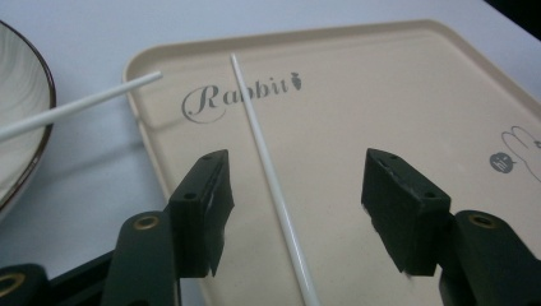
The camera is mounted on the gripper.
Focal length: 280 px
The tray seen at (396, 96): more than 400 millimeters from the lens or not? Write 1 for yes and 0 for no. (Use 'can't see it' if it's out of view.) 0
Work out how far the surface at (165, 189) is from the camera's viewpoint. I need it in millimeters. Digits only. 140
Find a chopstick. Give the pixel, then the depth in millimeters. (Use 'can't see it' if it's out of view.) (75, 106), 125 millimeters
How far into the scene is the surface at (142, 35), counting from the camera? I need it in millimeters. Digits only. 212
